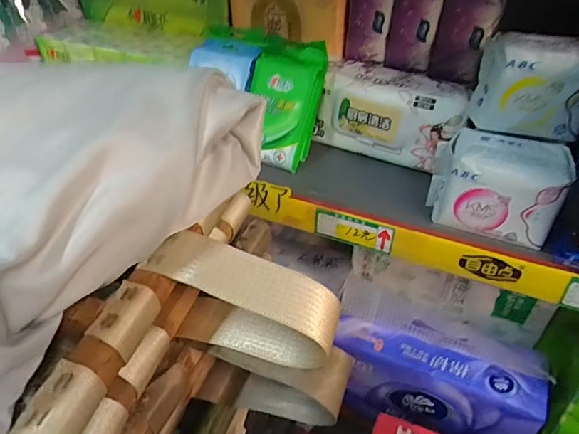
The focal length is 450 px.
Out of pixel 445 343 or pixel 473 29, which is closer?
pixel 473 29

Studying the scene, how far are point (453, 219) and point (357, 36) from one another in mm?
273

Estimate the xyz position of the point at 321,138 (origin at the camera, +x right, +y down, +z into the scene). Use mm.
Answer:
(43, -105, 604)

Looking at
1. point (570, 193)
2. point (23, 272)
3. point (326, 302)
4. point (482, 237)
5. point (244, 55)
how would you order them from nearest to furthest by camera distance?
point (23, 272) < point (326, 302) < point (570, 193) < point (482, 237) < point (244, 55)

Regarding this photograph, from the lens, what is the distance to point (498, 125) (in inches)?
17.82

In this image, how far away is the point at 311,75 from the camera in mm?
526

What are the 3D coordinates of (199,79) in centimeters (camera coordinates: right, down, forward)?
(-6.7, -10.1, 33.2)

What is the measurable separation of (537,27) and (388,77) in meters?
0.166

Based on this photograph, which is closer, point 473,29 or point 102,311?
point 102,311

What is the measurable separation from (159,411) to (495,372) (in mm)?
406

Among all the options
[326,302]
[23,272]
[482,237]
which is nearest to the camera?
[23,272]

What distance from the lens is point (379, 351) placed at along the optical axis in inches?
23.22

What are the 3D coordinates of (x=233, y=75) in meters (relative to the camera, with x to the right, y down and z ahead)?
(-0.070, -0.175, 0.557)

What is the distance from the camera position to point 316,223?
514 millimetres

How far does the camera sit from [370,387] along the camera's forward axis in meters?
0.635

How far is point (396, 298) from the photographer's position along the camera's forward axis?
0.598 meters

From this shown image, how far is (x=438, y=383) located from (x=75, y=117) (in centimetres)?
49.9

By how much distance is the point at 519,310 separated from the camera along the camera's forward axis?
59.2 centimetres

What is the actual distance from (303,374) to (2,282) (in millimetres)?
214

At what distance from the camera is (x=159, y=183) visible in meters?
0.293

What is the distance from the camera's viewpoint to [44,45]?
659 millimetres

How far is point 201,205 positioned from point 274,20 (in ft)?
1.187

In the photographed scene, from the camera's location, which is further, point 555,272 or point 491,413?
point 491,413
